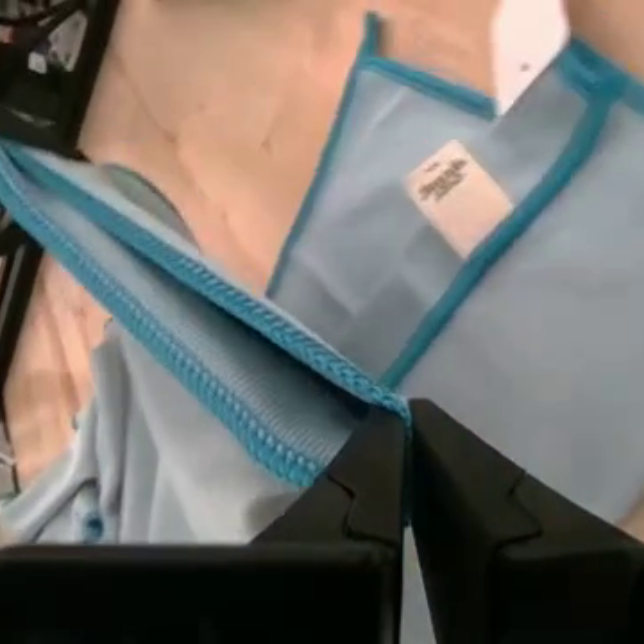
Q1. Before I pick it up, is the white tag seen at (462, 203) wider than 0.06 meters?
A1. No.

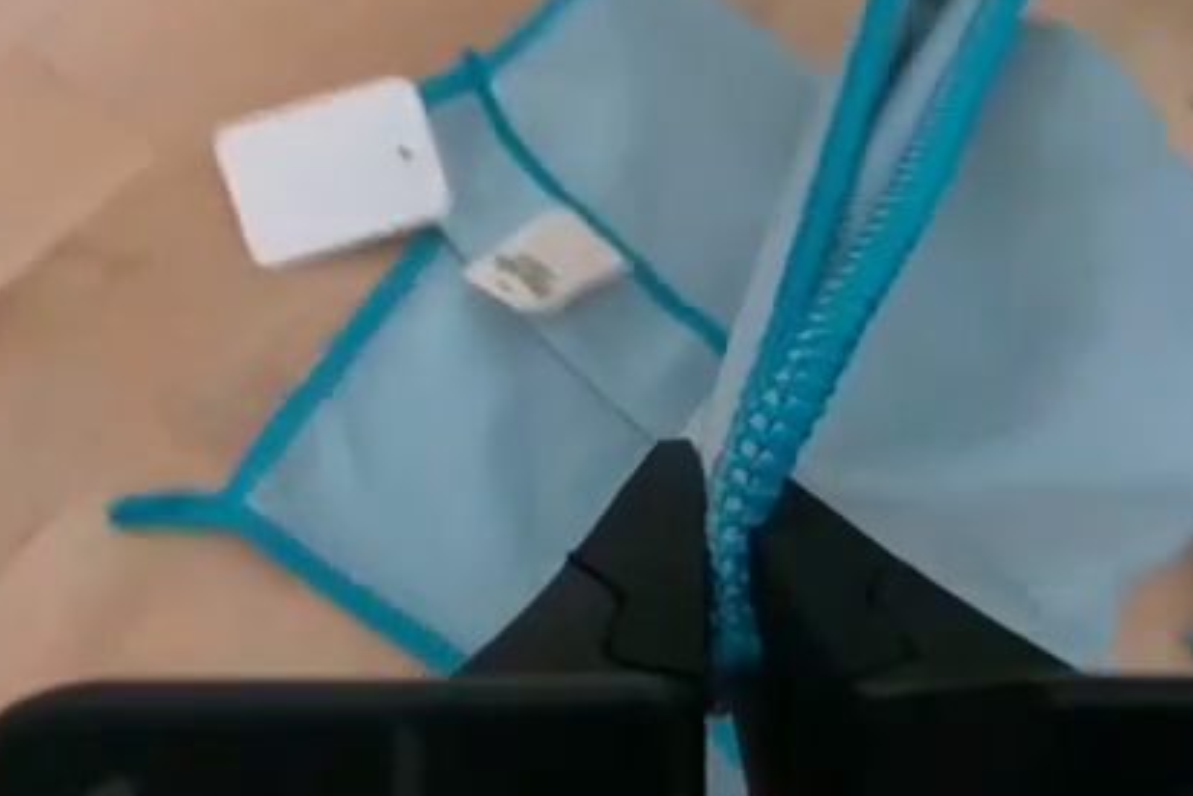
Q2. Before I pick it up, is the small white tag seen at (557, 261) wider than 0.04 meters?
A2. No.

